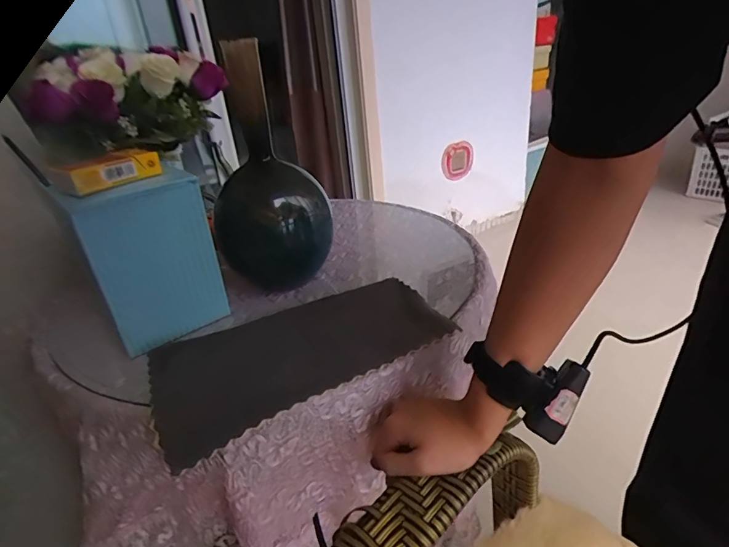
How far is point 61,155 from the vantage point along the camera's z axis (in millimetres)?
623

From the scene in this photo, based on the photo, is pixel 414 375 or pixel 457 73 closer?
pixel 414 375

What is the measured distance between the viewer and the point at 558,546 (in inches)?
18.51

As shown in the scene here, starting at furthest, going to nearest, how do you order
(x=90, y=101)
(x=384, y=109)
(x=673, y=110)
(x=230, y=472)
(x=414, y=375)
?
1. (x=384, y=109)
2. (x=90, y=101)
3. (x=414, y=375)
4. (x=230, y=472)
5. (x=673, y=110)

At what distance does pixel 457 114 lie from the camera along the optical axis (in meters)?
1.90

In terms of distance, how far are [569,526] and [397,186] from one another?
59.17 inches

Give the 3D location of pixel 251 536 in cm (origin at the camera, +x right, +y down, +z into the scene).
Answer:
(-10.5, 24.5, 40.4)

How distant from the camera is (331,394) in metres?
0.40

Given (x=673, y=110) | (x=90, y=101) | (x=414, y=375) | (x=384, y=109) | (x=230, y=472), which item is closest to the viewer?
(x=673, y=110)

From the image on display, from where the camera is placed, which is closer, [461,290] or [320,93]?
[461,290]

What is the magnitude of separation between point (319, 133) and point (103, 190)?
1.50m

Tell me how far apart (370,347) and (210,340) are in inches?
6.90

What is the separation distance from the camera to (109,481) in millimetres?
427

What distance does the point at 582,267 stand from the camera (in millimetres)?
312

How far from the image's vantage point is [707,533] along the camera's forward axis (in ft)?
1.60

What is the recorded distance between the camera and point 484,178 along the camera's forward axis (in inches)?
82.59

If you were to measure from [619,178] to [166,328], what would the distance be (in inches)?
20.06

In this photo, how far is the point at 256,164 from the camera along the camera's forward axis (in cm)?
56.9

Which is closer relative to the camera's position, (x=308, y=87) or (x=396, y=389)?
(x=396, y=389)

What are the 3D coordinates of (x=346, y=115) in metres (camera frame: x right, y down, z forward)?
(-0.068, -0.612, 1.677)

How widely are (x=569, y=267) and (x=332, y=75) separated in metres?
1.56

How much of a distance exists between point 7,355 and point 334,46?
143.3 cm

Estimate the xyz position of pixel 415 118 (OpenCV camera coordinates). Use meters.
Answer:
(0.209, -0.638, 1.784)
